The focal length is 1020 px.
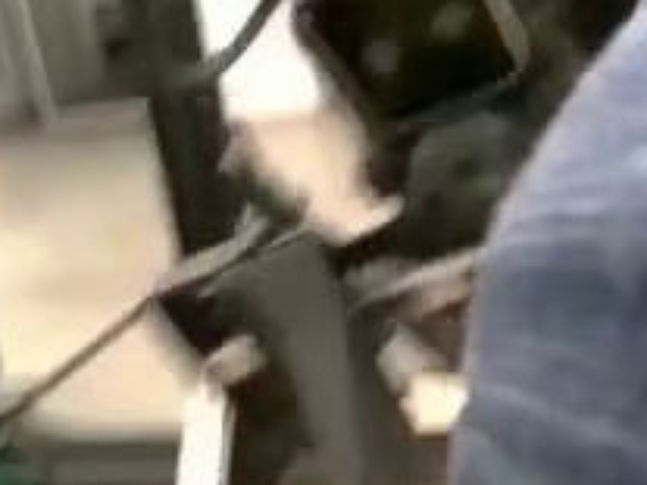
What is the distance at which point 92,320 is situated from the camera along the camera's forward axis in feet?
12.286

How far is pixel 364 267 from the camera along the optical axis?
0.258m

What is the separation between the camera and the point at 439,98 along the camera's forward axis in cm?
24.9

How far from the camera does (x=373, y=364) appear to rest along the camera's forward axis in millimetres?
239

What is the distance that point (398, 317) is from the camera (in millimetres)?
255

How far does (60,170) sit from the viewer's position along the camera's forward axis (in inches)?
210.72

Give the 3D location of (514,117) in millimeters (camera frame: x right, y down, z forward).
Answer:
(48, -30, 249)

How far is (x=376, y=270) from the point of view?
10.10 inches

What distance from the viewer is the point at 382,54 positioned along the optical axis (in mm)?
242

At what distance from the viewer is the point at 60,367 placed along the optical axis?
3384mm
